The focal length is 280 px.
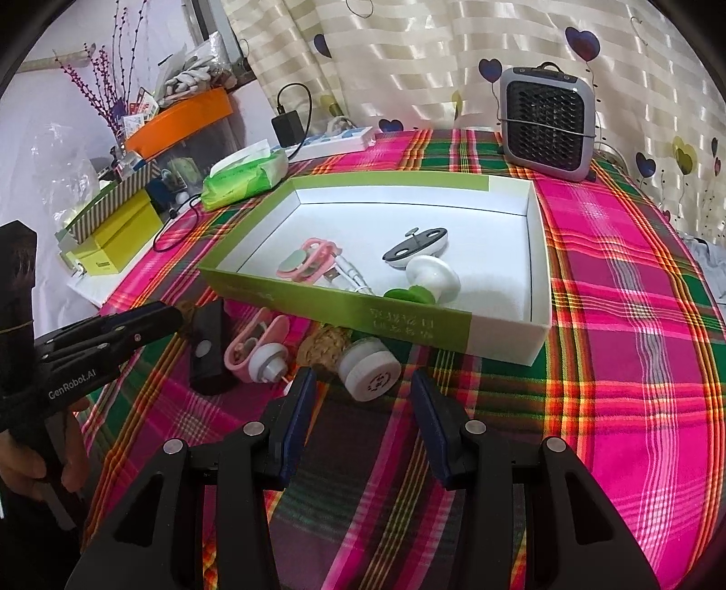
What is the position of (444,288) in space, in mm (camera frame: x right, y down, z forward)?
(44, -8, 144)

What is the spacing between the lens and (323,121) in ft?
1.543

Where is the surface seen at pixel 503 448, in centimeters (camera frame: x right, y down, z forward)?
(4.1, 4.1, 6.5)

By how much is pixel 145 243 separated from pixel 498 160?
617 millimetres

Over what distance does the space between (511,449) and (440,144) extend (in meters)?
0.434

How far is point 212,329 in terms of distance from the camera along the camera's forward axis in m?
0.165

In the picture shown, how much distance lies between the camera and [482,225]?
0.205m

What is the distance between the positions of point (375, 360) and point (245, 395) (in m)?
0.087

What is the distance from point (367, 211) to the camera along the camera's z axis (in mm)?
254

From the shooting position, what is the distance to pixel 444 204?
0.231m

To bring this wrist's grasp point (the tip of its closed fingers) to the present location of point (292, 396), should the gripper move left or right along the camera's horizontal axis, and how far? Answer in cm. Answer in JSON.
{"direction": "left", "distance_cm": 2.6}

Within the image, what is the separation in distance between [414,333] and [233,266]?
0.176 m

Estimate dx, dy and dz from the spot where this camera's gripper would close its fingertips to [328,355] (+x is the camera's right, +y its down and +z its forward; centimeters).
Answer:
(-1.8, -1.2, 0.6)

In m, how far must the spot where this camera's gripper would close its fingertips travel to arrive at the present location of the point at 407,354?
0.032

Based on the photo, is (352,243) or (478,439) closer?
(478,439)

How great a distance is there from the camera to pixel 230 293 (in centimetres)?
20.6

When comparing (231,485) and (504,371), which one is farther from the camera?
(504,371)

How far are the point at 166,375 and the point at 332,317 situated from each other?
14.6cm

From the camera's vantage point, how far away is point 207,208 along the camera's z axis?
371mm

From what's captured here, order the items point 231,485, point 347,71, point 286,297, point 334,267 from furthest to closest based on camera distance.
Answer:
point 347,71 > point 334,267 > point 286,297 > point 231,485

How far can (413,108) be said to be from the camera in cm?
41.1

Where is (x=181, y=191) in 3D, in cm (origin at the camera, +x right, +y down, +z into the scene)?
(-41.1, -25.7, 50.1)

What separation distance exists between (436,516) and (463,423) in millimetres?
54

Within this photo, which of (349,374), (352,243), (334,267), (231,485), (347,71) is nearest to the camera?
(231,485)

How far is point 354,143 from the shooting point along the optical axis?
1.309ft

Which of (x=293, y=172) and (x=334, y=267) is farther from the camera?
(x=293, y=172)

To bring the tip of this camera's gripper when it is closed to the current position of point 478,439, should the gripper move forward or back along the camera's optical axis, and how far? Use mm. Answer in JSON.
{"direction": "back", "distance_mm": 60}
